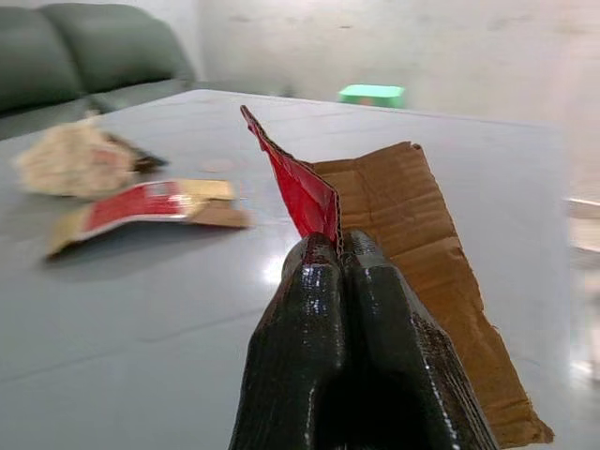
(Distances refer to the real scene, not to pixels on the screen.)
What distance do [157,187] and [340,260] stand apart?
1.037 ft

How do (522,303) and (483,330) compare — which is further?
(522,303)

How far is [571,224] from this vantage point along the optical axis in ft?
1.15

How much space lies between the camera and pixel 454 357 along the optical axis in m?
0.06

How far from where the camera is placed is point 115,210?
32.4cm

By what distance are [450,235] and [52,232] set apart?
1.104 ft

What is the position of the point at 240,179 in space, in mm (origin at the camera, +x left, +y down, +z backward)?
(65, -47, -435)

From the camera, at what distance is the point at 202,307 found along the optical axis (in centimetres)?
25.4

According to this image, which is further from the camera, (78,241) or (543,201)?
(543,201)

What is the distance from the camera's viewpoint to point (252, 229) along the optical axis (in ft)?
1.12

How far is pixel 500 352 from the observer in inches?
4.33

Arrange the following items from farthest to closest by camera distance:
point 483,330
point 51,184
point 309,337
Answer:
point 51,184, point 483,330, point 309,337

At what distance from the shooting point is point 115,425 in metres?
0.18

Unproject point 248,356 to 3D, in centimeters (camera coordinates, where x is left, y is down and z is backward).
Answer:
(0.8, 2.3, -6.5)

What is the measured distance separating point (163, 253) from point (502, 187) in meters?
0.36

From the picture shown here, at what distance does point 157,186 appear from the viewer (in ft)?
1.20

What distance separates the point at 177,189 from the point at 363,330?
0.33m

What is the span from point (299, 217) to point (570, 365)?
0.604 feet

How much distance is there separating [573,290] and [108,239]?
0.37m

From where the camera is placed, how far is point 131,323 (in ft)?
0.79

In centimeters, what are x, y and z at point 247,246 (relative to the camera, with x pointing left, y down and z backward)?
(4.2, 2.2, -32.0)

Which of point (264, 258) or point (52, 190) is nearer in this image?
point (264, 258)

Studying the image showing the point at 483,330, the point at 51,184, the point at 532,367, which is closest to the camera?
the point at 483,330
